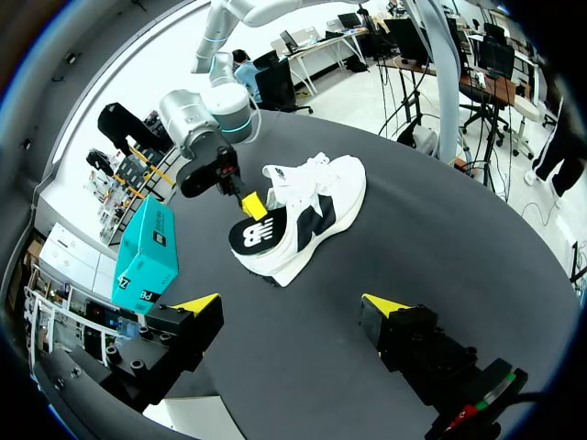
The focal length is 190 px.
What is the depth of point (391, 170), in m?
0.356
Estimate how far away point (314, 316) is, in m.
0.288
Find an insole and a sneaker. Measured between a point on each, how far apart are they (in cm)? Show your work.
Insole: pixel (251, 237), depth ≈ 28.8 cm
Sneaker: pixel (315, 199), depth ≈ 30.9 cm
Offset in the image plane ≈ 11.5 cm
Depth offset = 30.9 - 28.8 = 2.1 cm
Total distance = √(offset in the image plane² + depth offset²) = √(11.5² + 2.1²) = 11.7 cm
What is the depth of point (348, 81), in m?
2.428
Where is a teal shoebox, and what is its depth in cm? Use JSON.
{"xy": [148, 266], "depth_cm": 45.1}
